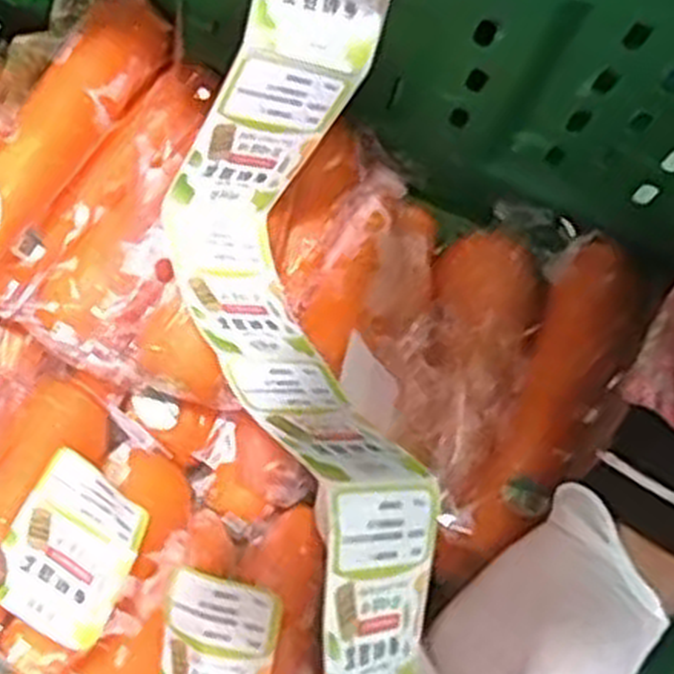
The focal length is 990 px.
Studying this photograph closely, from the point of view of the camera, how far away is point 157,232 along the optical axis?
427mm

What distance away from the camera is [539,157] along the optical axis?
1.715ft

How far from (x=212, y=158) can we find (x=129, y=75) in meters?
0.101

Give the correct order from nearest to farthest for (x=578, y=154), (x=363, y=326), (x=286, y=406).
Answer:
(x=286, y=406) → (x=363, y=326) → (x=578, y=154)

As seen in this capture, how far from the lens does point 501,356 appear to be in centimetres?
49.8

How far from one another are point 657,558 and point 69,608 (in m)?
0.217

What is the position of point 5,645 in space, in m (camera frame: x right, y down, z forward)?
(-0.125, 0.117, 0.352)

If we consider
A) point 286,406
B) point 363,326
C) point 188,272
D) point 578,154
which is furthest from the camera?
point 578,154

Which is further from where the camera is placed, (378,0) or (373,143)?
(373,143)

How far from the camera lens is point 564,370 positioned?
504mm

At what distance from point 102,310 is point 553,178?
0.801 ft

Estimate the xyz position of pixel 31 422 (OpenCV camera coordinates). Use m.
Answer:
(-0.131, 0.037, 0.407)

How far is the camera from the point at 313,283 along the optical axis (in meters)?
0.490

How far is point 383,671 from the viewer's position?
0.349 metres

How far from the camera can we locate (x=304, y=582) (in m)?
0.423

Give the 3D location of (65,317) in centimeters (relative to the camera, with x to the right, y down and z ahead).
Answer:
(-12.4, -0.9, 43.7)

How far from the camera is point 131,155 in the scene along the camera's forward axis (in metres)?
0.481

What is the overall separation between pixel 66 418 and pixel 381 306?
0.156 m

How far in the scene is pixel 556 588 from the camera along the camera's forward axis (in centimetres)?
37.7

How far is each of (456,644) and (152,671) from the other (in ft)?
0.402

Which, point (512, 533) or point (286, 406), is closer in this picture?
point (286, 406)

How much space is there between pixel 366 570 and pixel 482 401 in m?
0.166
